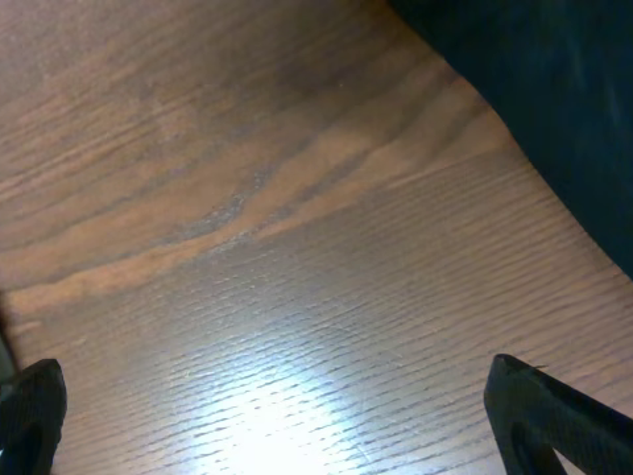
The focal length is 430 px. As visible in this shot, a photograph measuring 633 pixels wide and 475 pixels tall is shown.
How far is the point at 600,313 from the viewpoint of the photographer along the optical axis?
0.225 metres

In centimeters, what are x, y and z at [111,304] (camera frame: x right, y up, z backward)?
(-11.8, -3.8, -23.5)

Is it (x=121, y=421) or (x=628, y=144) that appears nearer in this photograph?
(x=628, y=144)

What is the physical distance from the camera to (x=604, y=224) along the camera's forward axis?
0.220 m

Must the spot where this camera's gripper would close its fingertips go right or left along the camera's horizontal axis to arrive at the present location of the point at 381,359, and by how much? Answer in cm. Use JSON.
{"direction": "right", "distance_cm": 4.4}

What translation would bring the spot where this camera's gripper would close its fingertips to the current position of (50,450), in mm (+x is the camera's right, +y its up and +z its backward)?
(-47, -12, 8)

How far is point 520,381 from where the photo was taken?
85mm

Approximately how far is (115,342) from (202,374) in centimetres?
5.4

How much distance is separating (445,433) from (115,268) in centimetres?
20.0

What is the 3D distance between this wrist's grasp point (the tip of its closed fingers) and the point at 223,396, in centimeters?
15.6

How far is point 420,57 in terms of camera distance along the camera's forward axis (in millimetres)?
223

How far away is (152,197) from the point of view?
23.1 cm

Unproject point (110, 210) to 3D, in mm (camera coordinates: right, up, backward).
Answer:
(-118, 15, -233)

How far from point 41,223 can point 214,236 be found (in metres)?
0.105

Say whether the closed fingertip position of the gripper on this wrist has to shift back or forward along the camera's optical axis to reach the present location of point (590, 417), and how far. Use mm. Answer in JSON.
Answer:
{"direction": "back", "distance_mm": 23}

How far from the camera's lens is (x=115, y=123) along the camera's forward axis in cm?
23.1

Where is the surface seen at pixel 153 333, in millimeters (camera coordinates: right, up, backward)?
(-93, -54, -235)

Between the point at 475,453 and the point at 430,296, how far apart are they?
0.084 meters

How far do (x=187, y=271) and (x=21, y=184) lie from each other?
11.4 cm

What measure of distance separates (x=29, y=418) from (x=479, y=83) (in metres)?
0.227

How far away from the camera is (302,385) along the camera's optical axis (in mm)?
232

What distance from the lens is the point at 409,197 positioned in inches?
8.91

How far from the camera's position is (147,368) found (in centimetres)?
23.5
